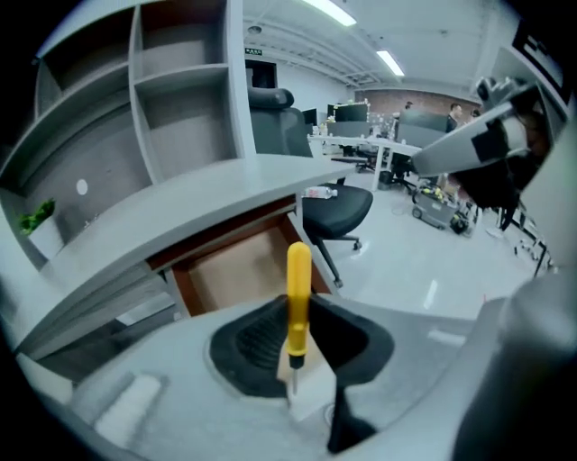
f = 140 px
Could you estimate how far the open wooden drawer near (x=236, y=267) is from the camera?
=> 20.5 cm
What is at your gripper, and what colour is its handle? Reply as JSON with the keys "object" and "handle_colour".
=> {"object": "screwdriver", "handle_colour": "yellow"}
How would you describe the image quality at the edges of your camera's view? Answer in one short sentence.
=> The view is distorted by a wide-angle lens, with dark corners and blurring near the edges.
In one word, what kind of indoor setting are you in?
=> Office
